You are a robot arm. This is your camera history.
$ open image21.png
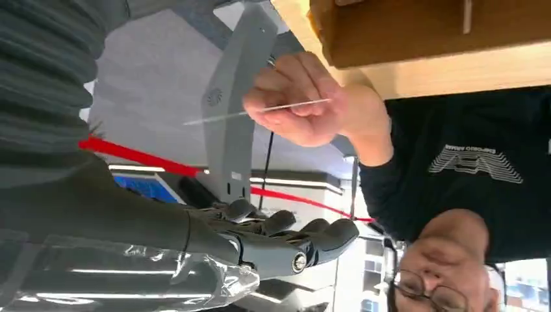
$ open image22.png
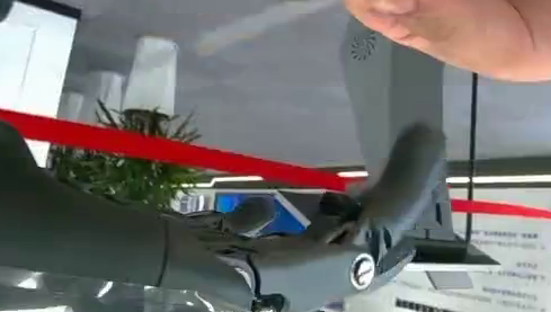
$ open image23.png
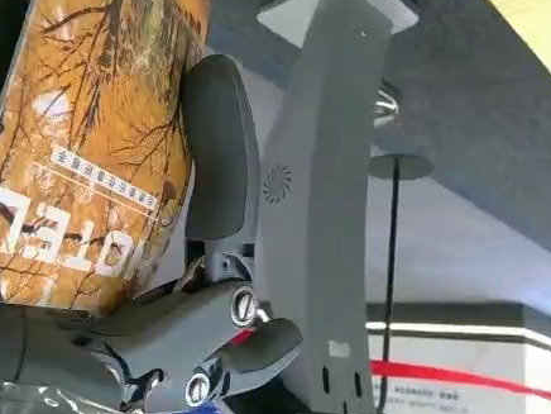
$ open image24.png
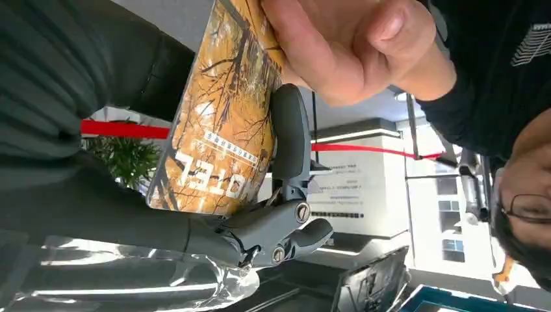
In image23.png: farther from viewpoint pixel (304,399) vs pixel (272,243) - Pixel (272,243).
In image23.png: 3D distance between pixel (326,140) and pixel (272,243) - 0.264 metres.
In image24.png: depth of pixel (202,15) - 1.669 metres.
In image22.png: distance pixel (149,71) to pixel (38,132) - 1.826 metres.
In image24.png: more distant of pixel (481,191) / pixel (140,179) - Pixel (140,179).
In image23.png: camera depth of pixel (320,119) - 1.255 metres.
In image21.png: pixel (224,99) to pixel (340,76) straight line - 0.875 metres.
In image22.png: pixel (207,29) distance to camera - 2.535 metres.
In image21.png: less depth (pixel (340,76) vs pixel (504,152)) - Pixel (340,76).
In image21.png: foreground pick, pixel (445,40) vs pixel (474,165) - Pixel (445,40).
